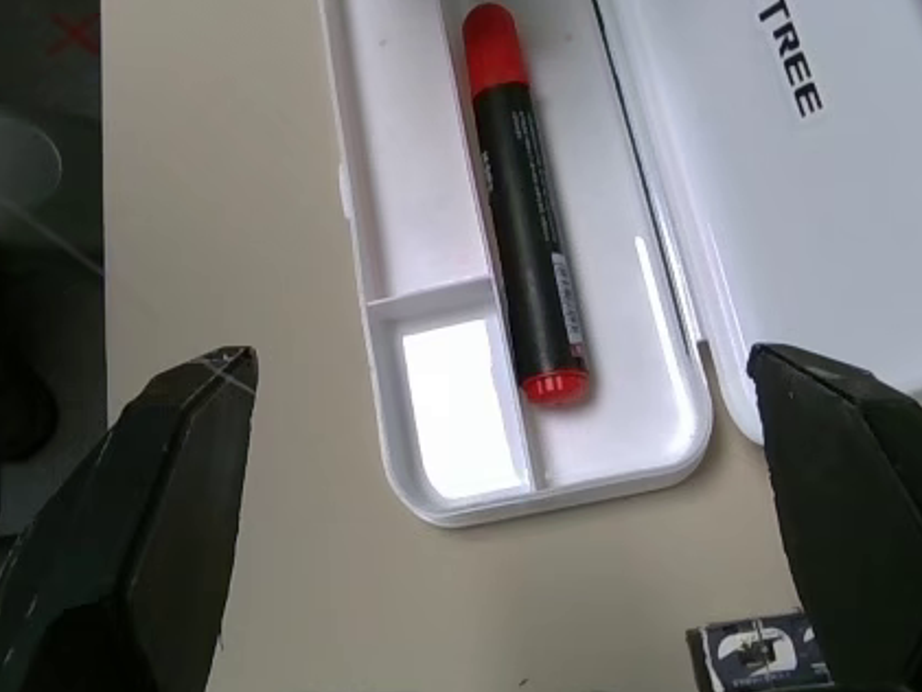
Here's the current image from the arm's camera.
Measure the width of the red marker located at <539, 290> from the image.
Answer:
1.6 cm.
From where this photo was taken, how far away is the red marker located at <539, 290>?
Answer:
23.1 cm.
